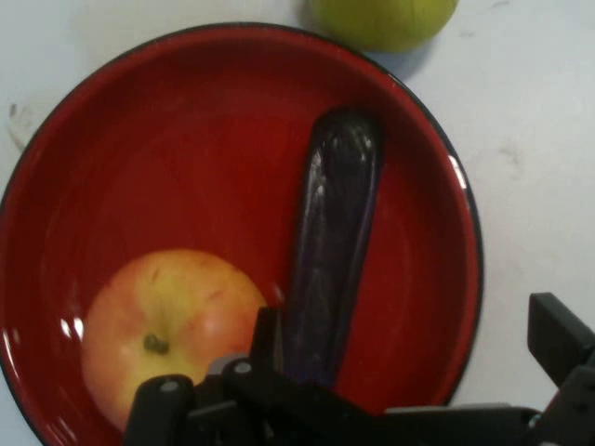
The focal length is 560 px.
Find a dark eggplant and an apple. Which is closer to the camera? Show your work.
Dark eggplant: at (346, 158), depth ≈ 27.3 cm
Apple: at (178, 310), depth ≈ 22.7 cm
Depths: 22.7 < 27.3
Closer to the camera: apple
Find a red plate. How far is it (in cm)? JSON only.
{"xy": [177, 148], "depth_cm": 31.6}
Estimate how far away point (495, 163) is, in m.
0.296
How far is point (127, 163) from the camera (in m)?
0.316
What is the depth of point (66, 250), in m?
0.309
